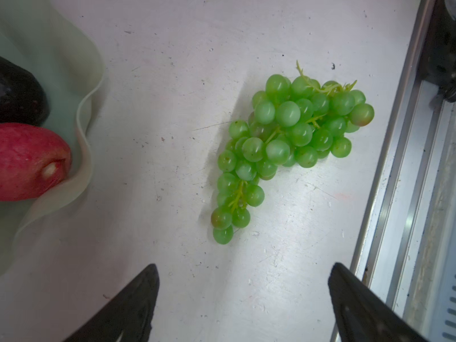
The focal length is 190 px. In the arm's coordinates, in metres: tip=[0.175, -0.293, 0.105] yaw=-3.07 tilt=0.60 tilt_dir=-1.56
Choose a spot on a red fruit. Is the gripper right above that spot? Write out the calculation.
Red fruit: at (18, 154)
Spot straight below the gripper: (236, 238)
Gap right in the picture ~ -0.152 m
Gap up in the picture ~ 0.065 m
Picture right, in the arm's axes = (cos(yaw), sin(yaw)) = (cos(-3.07), sin(-3.07)) = (-0.997, -0.072)
Picture up, in the arm's axes = (-sin(yaw), cos(yaw)) = (0.072, -0.997)
Move = gap right * picture right + gap up * picture up = -0.152 * (-0.997, -0.072) + 0.065 * (0.072, -0.997) = (0.156, -0.054) m
New position = tip + move = (0.175, -0.293) + (0.156, -0.054) = (0.331, -0.347) m
Distance to move = sqrt(0.156**2 + (-0.054)**2) = 0.165 m
Lined up (within 0.02 m)? 0.165 >= 0.02, so no
